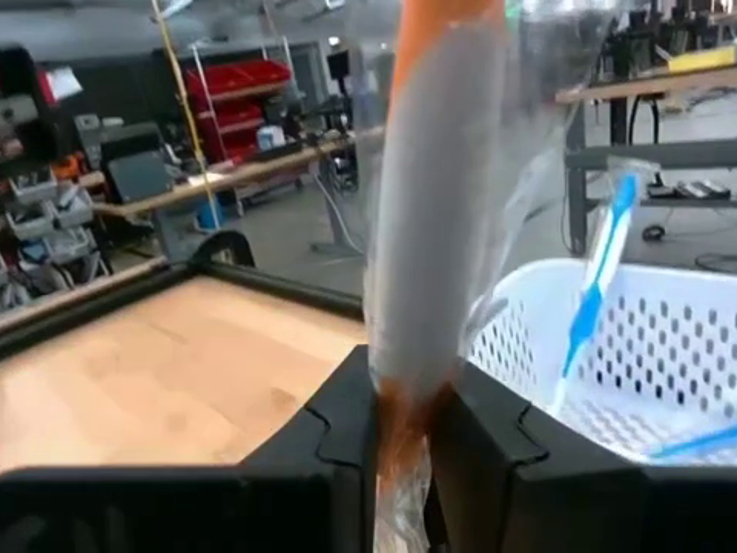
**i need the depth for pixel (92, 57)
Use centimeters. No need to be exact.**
About 442 cm from the camera.

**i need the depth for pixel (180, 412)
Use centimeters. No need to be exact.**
About 38 cm from the camera.

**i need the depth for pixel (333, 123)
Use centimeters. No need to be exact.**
About 307 cm from the camera.

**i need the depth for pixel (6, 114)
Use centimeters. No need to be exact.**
About 21 cm from the camera.

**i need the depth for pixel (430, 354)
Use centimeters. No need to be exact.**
About 7 cm from the camera.

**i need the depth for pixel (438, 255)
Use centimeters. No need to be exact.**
About 6 cm from the camera.

